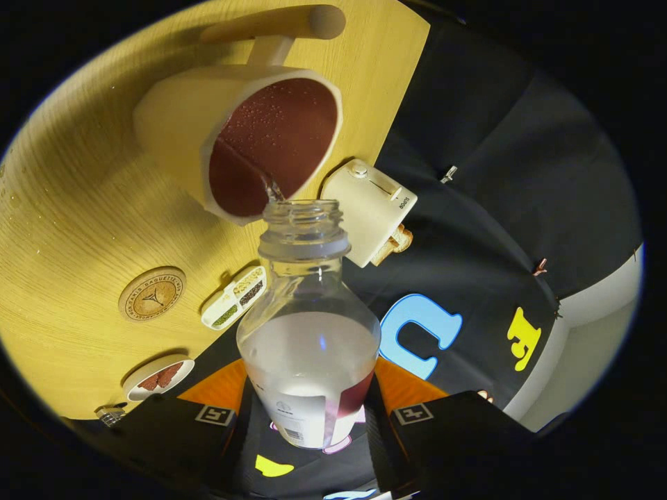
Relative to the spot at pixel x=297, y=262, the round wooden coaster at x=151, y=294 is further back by 11 cm.
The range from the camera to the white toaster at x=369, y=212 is 38 cm.
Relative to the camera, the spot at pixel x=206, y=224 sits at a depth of 23 cm.
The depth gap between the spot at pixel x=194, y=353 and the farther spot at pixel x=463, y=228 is 50 cm.
